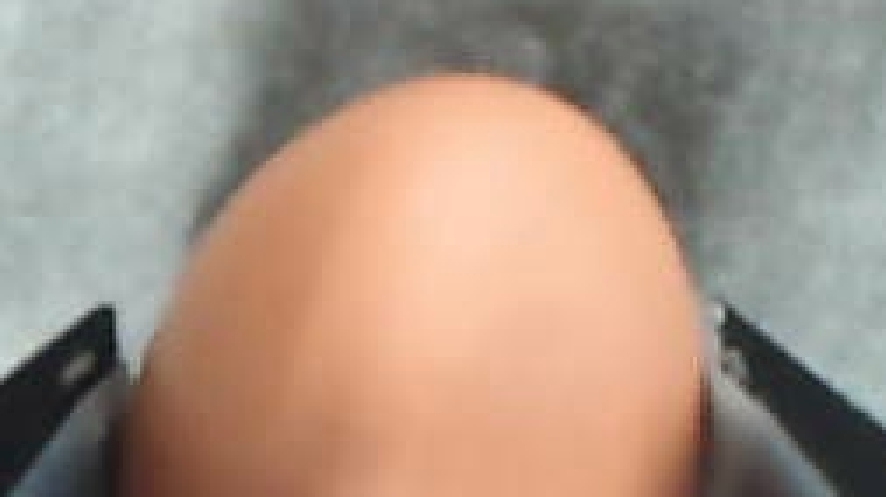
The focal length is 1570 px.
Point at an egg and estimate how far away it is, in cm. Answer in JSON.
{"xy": [414, 432], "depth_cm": 10.0}
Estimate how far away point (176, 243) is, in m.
0.144
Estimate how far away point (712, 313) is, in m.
0.139
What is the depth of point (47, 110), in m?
0.144
